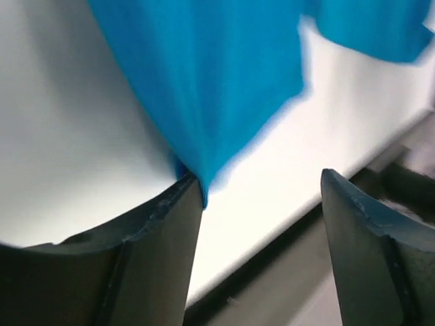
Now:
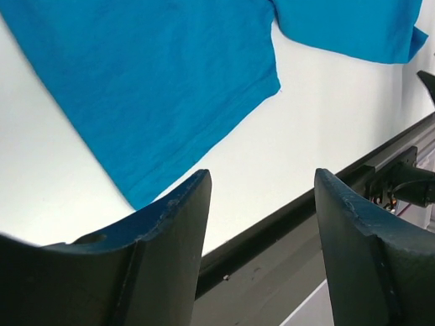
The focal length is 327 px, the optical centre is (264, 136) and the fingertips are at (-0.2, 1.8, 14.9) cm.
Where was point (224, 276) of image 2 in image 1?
[228, 298]
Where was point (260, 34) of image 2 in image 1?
[291, 26]
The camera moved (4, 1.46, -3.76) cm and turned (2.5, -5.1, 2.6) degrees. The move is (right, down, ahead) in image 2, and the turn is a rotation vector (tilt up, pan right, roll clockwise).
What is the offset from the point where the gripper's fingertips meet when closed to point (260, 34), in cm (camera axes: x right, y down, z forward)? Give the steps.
Match in image 1: (291, 26)
Lens distortion: small
Corrected for the turn = (291, 26) rotated by (-2.5, 5.1, -2.6) degrees = (315, 39)
Parallax in x = 315 − 260 = 55 px
Pixels from centre = 315 − 264 = 51 px
Depth = (focal length × move right − pixels from centre × move ahead) / parallax = (327 × 4 − 51 × (-3.76)) / 55 = (1308 − (-191.76)) / 55 = 1499.76 / 55 = 27.3 cm
Right of the camera = (x − centre x) × depth / focal length = (260 − 264) × 27.3 / 327 = -0.3 cm
Down from the camera = (y − centre y) × depth / focal length = (34 − 136) × 27.3 / 327 = -8.5 cm
From the fingertips = (right, down, depth) − fingertips = (-0.3, -8.5, 27.3) − (-0.2, 1.8, 14.9) = (-0.1, -10.3, 12.4) cm
Would closing now pinch that exact spot? no
